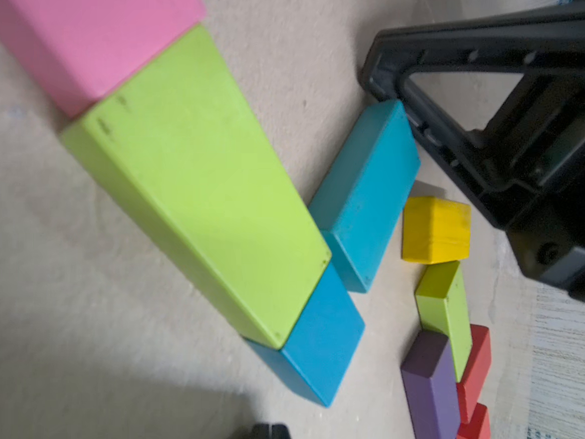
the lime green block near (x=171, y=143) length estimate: 5.7 centimetres
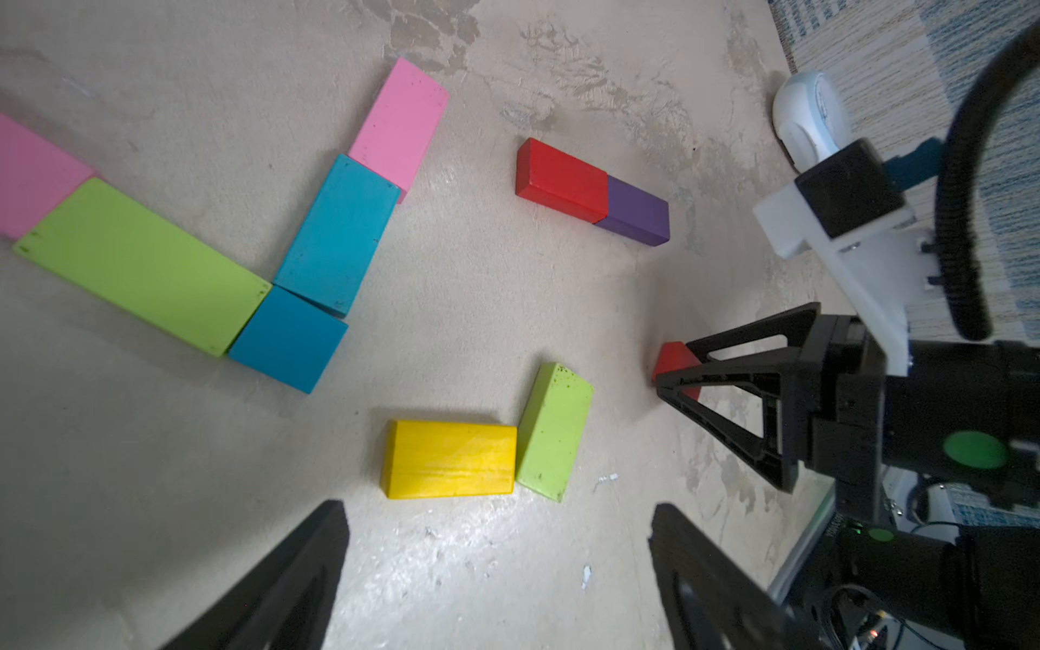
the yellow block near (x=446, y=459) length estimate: 5.9 centimetres
